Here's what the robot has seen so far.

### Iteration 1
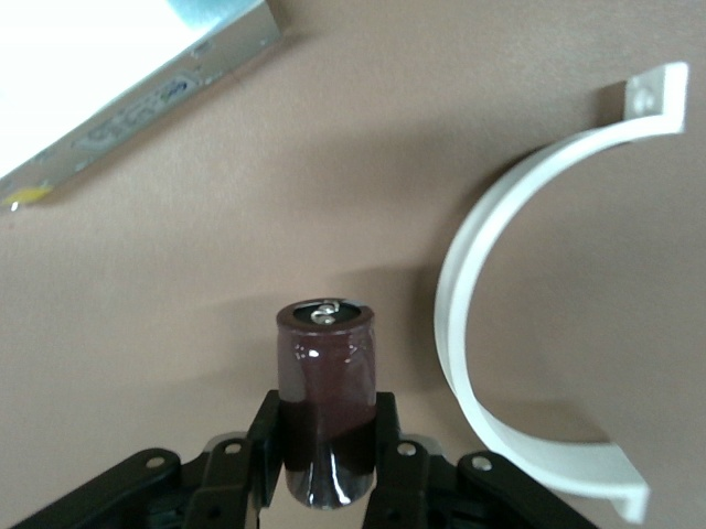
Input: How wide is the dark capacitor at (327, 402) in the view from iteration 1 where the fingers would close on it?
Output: 2.9 cm.

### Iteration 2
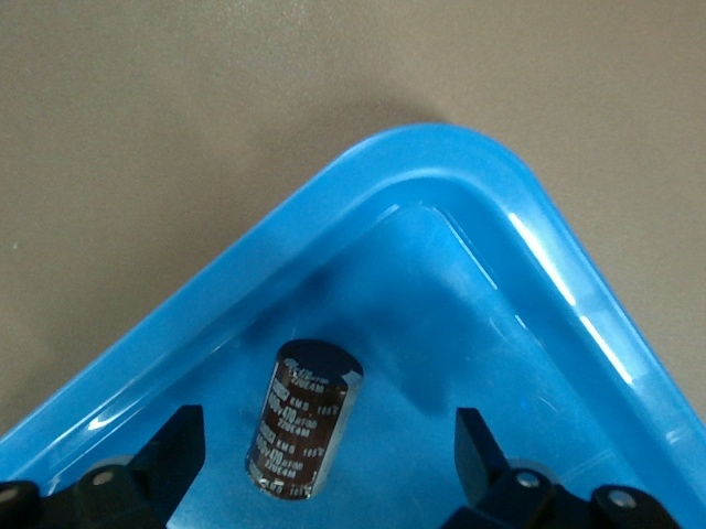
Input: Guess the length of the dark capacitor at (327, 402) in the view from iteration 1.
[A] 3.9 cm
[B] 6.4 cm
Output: [B] 6.4 cm
